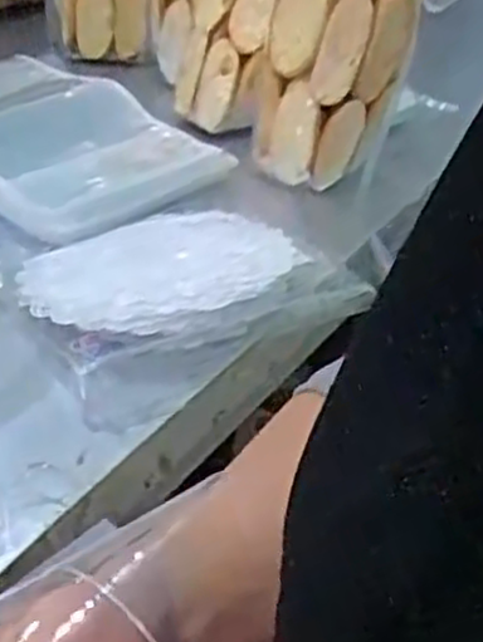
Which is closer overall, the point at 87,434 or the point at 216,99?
the point at 87,434

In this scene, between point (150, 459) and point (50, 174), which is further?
point (50, 174)

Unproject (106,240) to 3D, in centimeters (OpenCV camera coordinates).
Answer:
(-10.3, -6.0, 66.5)

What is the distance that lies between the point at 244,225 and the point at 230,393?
0.543ft

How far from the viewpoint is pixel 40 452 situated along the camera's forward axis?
0.499 metres

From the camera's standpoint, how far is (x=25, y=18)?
109.6 cm

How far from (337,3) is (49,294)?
339 mm

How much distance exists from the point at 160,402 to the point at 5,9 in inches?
27.64

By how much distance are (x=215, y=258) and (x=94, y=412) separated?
170 mm

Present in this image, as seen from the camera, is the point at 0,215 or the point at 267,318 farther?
the point at 0,215

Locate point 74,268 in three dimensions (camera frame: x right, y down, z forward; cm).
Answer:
(-12.0, -3.7, 62.9)

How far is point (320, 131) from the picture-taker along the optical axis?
0.789 m

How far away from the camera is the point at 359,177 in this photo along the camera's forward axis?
0.833m

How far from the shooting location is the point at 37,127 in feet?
2.573

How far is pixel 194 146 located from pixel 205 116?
104 millimetres

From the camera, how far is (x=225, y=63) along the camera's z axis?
85.6 centimetres

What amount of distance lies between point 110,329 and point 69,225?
0.137m

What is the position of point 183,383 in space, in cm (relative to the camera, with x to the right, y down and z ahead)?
(-3.8, 4.1, 56.7)

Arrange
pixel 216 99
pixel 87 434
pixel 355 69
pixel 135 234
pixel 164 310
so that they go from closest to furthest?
pixel 87 434 → pixel 164 310 → pixel 135 234 → pixel 355 69 → pixel 216 99

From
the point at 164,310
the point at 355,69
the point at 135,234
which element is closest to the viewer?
the point at 164,310

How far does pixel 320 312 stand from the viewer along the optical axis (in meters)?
0.631

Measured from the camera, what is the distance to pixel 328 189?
82.2 centimetres

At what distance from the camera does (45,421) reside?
20.46 inches
